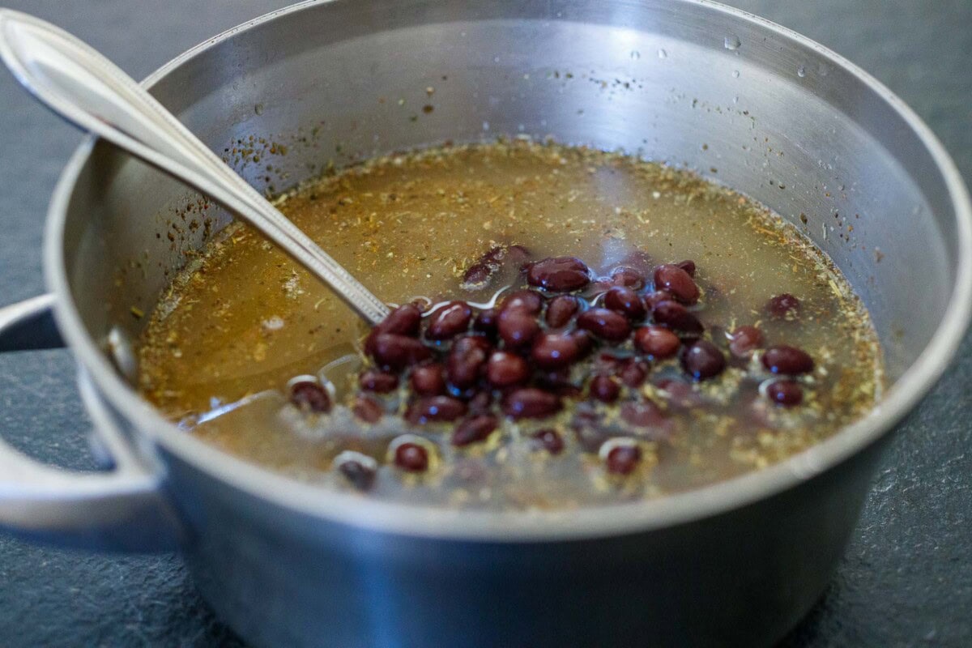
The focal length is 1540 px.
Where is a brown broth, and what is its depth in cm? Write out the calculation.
Location: (432, 252)
Endpoints: (146, 333), (869, 321)
Size in pixels = sqrt((869 - 146)^2 + (333 - 321)^2) = 723 px
Actual size: about 15.9 cm
Depth = focal length * actual size / size in pixels = 1540 * 15.9 / 723 = 33.9 cm
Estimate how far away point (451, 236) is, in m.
0.358
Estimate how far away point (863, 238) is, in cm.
33.9
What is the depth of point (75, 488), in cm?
25.6
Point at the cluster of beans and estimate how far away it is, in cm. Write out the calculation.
Location: (547, 351)
Endpoints: (291, 394), (796, 313)
Size in pixels = sqrt((796 - 291)^2 + (394 - 313)^2) = 511 px
Actual size: about 10.3 cm
Depth = focal length * actual size / size in pixels = 1540 * 10.3 / 511 = 31.0 cm
